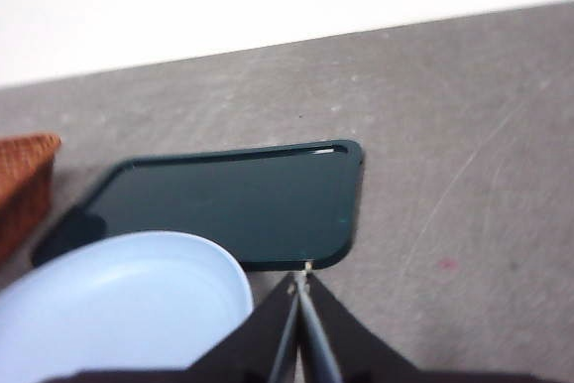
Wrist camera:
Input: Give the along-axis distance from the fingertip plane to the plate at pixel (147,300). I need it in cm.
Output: Approximately 15.3 centimetres.
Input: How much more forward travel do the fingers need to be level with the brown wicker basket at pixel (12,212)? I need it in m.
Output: Estimated 0.236 metres.
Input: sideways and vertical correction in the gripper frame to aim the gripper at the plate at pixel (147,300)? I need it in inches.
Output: Move the gripper 4.1 inches left and 4.0 inches down.
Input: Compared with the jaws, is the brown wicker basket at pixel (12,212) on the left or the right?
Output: Left, that's it.
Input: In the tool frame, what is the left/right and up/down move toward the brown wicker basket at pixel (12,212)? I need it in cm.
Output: Go 23.6 centimetres left and 7.3 centimetres down.
